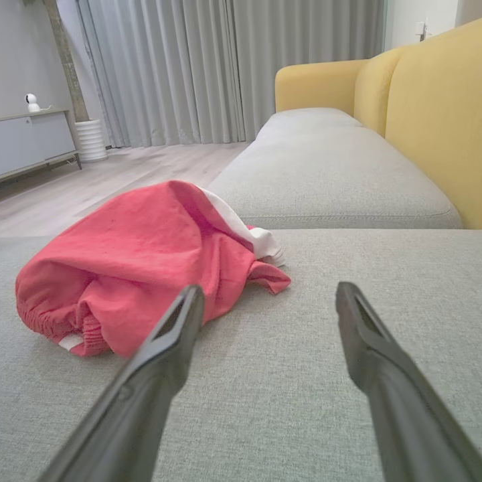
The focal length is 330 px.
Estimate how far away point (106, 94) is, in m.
3.595
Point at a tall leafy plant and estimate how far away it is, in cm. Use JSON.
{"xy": [78, 101], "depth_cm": 306.0}
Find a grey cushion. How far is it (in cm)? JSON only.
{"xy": [319, 175], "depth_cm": 72.5}
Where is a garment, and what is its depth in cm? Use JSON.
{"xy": [165, 239], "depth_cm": 25.8}
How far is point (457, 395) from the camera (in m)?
0.200
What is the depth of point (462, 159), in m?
0.679
